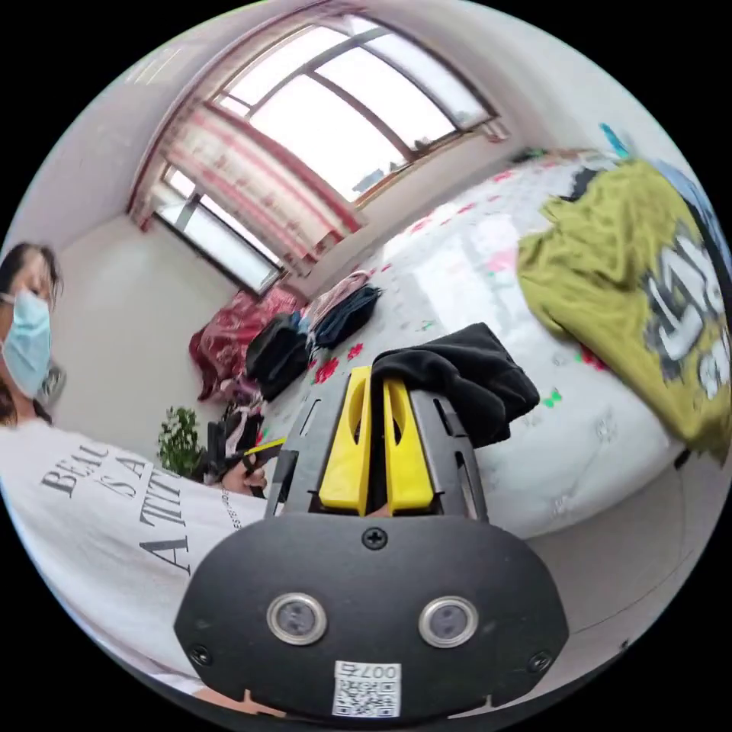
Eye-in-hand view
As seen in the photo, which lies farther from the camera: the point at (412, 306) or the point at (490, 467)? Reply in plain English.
Of the point at (412, 306) and the point at (490, 467), the camera is farther from the point at (412, 306).

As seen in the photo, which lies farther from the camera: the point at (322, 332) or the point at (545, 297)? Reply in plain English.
Of the point at (322, 332) and the point at (545, 297), the camera is farther from the point at (322, 332).

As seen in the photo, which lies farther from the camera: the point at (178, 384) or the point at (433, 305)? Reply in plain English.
Of the point at (178, 384) and the point at (433, 305), the camera is farther from the point at (178, 384).

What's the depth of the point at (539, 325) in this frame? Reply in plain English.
The image puts the point at (539, 325) at a depth of 345 millimeters.

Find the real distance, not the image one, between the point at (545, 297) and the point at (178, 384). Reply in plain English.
A string stretched from the point at (545, 297) to the point at (178, 384) would measure 2170 millimeters.

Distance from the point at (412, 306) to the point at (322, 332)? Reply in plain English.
The point at (322, 332) and the point at (412, 306) sit about 392 millimeters from each other.

